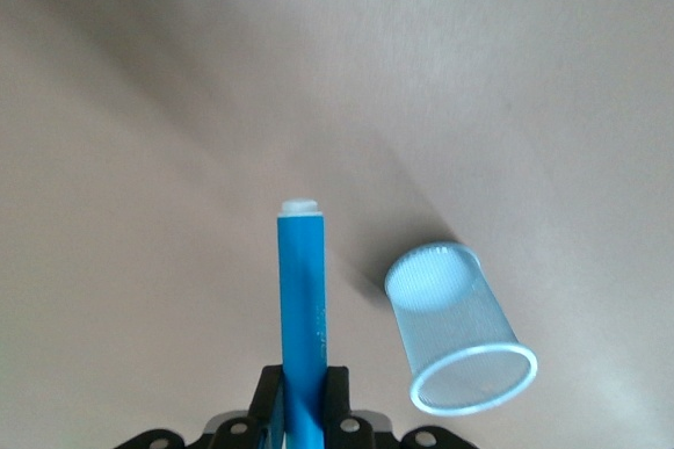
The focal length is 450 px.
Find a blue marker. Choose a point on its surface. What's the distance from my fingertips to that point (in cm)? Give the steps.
Where the fingertips would meet: pixel (305, 390), depth: about 16.4 cm
Blue marker: pixel (299, 219), depth: about 13.5 cm
Ahead = object depth - fingertip depth = 13.5 - 16.4 = -2.9 cm
Right of the fingertips: about 0.0 cm
Down from the fingertips: about -6.2 cm
Distance = sqrt(ahead^2 + right^2 + down^2) = sqrt((-2.9)^2 + 0.0^2 + (-6.2)^2) = 6.8 cm
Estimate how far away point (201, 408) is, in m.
0.47
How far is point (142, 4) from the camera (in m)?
0.22
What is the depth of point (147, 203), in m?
0.29
